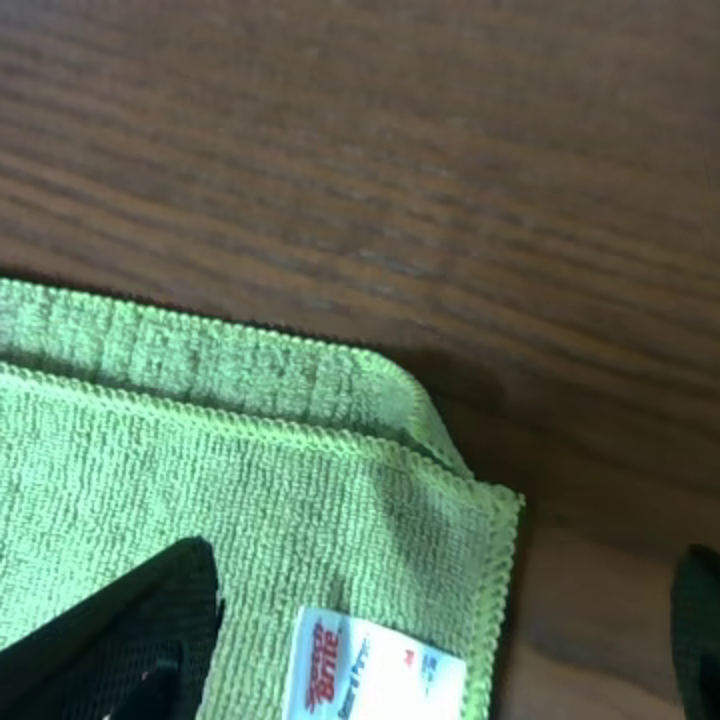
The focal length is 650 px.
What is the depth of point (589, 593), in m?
0.137
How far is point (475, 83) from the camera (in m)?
0.157
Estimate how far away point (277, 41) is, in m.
0.163
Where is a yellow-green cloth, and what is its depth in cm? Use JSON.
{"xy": [57, 429], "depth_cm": 15.0}
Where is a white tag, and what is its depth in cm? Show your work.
Pixel: (369, 673)
Endpoints: (291, 662), (462, 684)
Span in pixels = sqrt((462 - 291)**2 + (684 - 662)**2) = 172 px
Actual span ~ 3.7 cm
Distance = focal length * actual span / span in pixels = 650 * 3.7 / 172 = 14.0 cm
